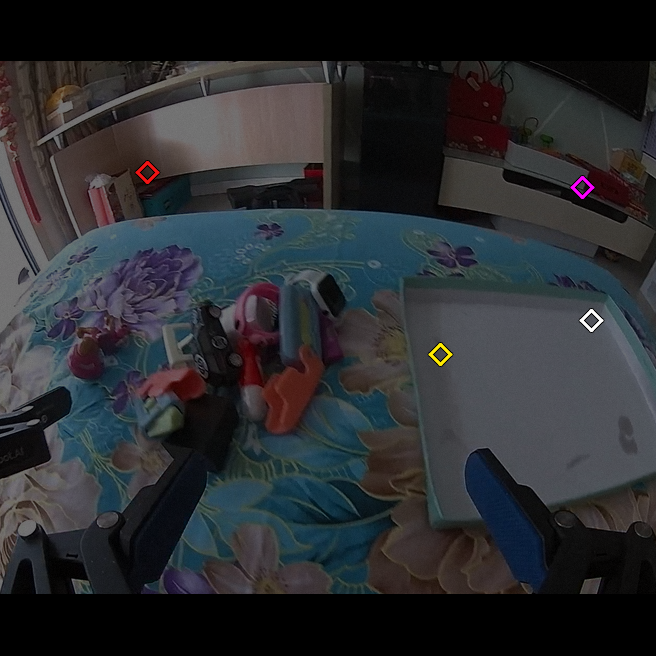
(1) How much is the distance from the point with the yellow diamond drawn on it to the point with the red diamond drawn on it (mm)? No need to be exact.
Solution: Between the point with the yellow diamond drawn on it and the point with the red diamond drawn on it, the distance is 1816 millimetres.
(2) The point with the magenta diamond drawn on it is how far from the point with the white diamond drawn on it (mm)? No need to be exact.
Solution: Straight-line distance, the point with the white diamond drawn on it to the point with the magenta diamond drawn on it: 1352 millimetres.
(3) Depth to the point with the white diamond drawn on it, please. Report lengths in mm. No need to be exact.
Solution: Relative to the camera, the point with the white diamond drawn on it sits at a depth of 308 millimetres.
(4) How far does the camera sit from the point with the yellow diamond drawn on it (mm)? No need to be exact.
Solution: Seen from the camera, the point with the yellow diamond drawn on it lies at a depth of 279 millimetres.
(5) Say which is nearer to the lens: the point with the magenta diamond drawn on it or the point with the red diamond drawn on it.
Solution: Of the two, the point with the magenta diamond drawn on it and the point with the red diamond drawn on it, the one nearest the camera is the point with the magenta diamond drawn on it.
